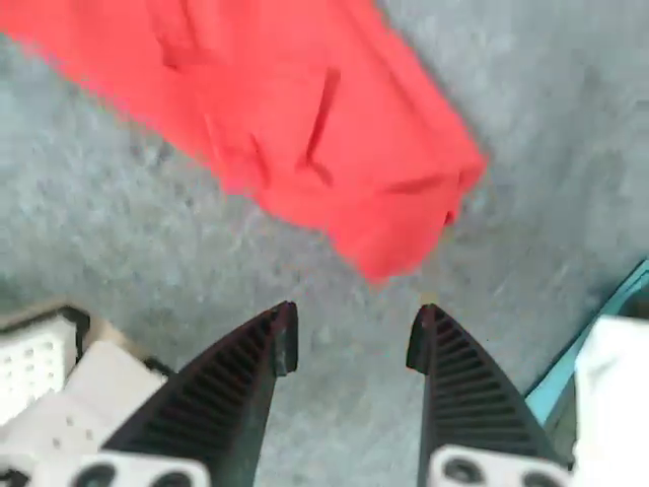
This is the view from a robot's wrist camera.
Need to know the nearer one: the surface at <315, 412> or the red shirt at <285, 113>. red shirt at <285, 113>
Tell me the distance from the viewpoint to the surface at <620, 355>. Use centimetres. 22
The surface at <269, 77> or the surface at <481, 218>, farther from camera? surface at <481, 218>
